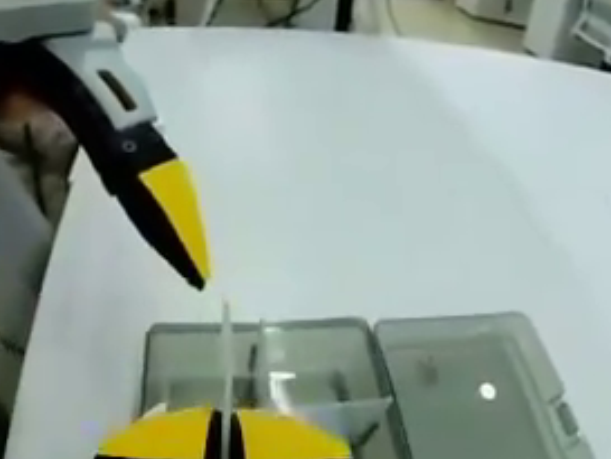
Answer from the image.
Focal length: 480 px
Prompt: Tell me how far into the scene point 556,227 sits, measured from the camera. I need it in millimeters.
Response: 426 millimeters

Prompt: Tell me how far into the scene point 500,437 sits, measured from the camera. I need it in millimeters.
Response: 228 millimeters

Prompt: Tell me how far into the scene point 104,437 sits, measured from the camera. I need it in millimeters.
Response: 220 millimeters

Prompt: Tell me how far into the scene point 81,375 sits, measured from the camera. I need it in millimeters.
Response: 246 millimeters

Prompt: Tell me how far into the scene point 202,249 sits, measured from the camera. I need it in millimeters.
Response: 173 millimeters

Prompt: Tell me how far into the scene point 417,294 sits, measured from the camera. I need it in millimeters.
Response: 337 millimeters

